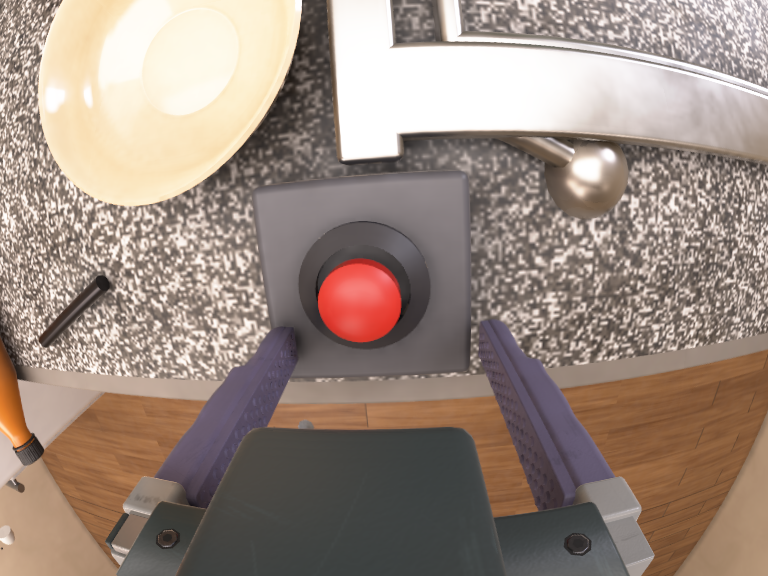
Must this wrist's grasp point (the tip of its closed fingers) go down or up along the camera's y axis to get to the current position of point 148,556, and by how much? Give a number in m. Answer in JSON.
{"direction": "down", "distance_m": 0.021}

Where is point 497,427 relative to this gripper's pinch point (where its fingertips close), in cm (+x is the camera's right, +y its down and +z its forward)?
(40.8, 47.9, 112.4)

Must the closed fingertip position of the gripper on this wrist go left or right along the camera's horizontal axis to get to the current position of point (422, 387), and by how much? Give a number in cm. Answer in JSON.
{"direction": "right", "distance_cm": 2.1}

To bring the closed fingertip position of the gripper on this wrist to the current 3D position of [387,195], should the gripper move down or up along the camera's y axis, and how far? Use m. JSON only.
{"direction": "up", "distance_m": 0.059}

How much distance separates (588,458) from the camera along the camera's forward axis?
0.08m

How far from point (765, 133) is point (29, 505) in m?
3.01

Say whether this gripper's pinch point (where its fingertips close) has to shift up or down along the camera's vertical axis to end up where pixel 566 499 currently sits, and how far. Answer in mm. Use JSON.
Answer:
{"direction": "down", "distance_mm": 22}

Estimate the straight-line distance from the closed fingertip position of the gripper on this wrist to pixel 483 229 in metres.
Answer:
0.08

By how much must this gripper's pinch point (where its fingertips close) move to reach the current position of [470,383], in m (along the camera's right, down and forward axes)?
(0.050, 0.033, 0.052)

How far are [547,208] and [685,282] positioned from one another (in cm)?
11.4

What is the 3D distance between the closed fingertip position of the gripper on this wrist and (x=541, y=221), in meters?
0.10

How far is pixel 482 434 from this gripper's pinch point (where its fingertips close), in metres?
1.29

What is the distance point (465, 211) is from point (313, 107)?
0.09 metres

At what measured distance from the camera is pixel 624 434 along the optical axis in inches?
51.15

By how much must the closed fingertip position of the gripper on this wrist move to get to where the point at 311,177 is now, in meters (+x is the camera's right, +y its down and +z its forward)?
(-0.038, -0.079, 0.020)

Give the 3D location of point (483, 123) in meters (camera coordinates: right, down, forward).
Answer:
(0.043, -0.071, 0.154)

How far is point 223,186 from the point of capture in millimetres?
190

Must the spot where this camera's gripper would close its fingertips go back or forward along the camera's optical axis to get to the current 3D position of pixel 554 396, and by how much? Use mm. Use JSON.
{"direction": "back", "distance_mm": 64}

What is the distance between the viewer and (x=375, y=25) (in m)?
0.14

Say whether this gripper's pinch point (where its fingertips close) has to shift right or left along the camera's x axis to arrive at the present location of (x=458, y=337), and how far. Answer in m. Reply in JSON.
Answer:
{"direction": "right", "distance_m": 0.031}
